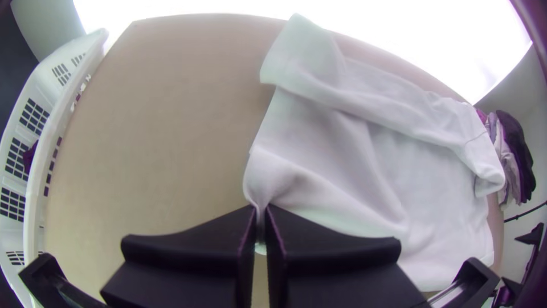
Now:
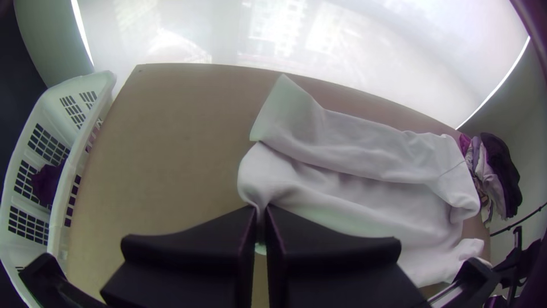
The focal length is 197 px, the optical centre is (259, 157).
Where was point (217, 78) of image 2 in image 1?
[221, 25]
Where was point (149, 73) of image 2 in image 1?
[145, 26]
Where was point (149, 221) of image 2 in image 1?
[131, 180]
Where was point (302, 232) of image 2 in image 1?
on the gripper
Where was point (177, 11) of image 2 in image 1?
out of view
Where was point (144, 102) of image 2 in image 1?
[137, 52]
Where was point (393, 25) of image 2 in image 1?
out of view
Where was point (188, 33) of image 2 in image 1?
out of view
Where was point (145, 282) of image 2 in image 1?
on the gripper
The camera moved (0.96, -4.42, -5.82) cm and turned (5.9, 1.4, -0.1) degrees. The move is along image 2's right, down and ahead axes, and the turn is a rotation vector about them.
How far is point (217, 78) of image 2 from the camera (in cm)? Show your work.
Same point in image 1: (221, 25)
Lens distortion: too large to triangulate
Depth ≈ 35.9 cm
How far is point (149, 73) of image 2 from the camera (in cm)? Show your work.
Same point in image 1: (145, 26)
Lens distortion: too large to triangulate
Depth ≈ 34.9 cm
